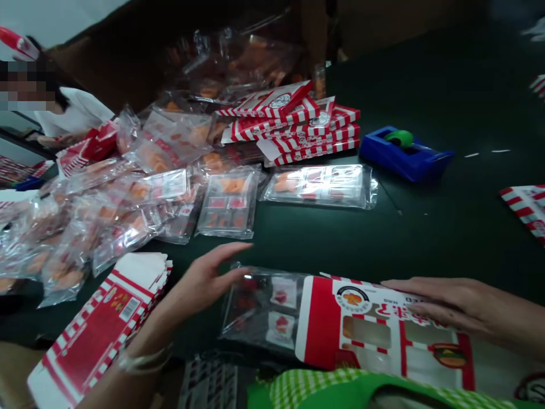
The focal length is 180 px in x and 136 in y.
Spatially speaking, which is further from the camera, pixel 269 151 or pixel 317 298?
pixel 269 151

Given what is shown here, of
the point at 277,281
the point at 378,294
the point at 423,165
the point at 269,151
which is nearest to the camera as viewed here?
the point at 378,294

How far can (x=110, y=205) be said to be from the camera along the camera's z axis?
43.6 cm

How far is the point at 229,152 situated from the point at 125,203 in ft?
1.16

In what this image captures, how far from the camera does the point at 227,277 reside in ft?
0.77

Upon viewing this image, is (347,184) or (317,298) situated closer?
(317,298)

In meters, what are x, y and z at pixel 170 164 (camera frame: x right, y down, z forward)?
(-0.304, -0.157, 0.496)

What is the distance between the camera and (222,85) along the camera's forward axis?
568 mm

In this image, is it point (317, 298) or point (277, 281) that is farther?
point (277, 281)

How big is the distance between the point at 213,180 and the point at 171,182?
128 millimetres

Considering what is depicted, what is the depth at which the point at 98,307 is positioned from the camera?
1.032ft

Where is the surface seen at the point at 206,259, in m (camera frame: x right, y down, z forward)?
(-0.096, 0.104, 0.247)

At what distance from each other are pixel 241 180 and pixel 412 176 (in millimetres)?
347

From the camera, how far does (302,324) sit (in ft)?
0.79

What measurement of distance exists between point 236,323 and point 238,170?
0.42 m

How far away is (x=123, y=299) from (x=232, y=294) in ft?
0.70

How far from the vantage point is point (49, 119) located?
2.827 feet

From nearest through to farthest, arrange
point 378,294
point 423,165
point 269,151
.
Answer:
1. point 378,294
2. point 423,165
3. point 269,151

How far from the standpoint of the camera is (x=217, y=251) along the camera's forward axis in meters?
0.26

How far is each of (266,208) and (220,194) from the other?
5.36 inches

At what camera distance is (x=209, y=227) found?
403 millimetres

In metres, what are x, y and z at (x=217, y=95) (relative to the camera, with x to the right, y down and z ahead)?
(-0.178, -0.460, 0.544)

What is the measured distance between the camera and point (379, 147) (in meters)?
0.38
